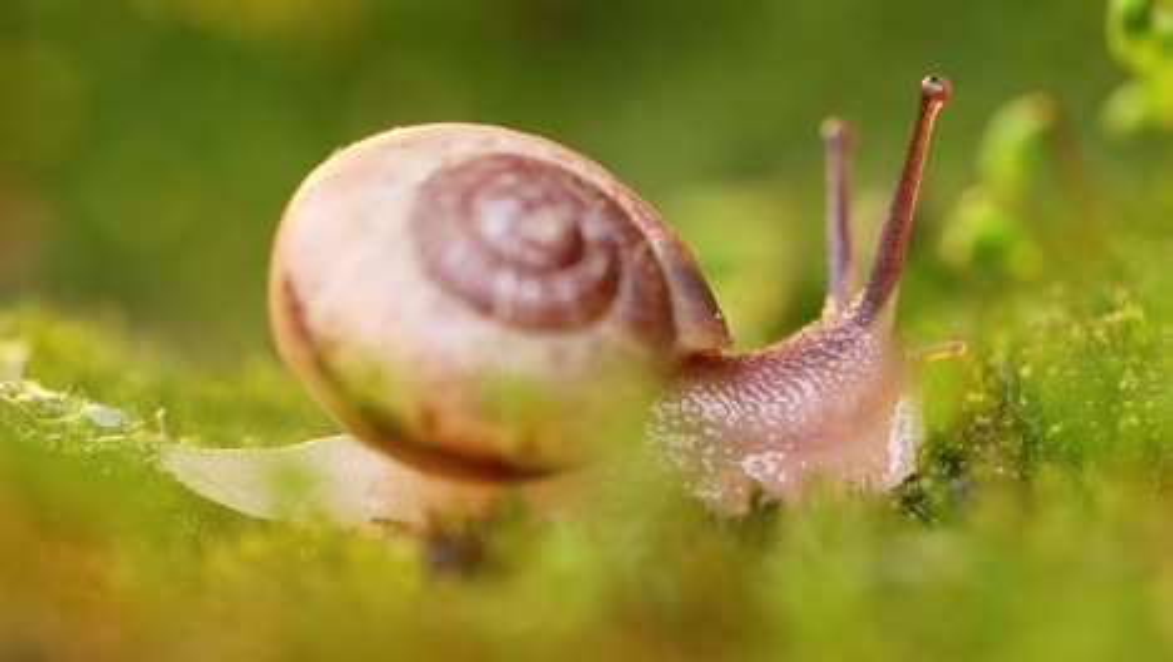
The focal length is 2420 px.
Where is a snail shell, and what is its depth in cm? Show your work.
Location: (479, 294)
Edges: (274, 274), (725, 329)
Size in pixels = sqrt((725 - 274)**2 + (329 - 274)**2) = 454 px
True size ~ 1.7 cm
Distance = focal length * true size / size in pixels = 2420 * 1.7 / 454 = 9.1 cm
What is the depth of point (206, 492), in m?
0.09
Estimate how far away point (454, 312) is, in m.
0.09
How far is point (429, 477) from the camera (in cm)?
9.4
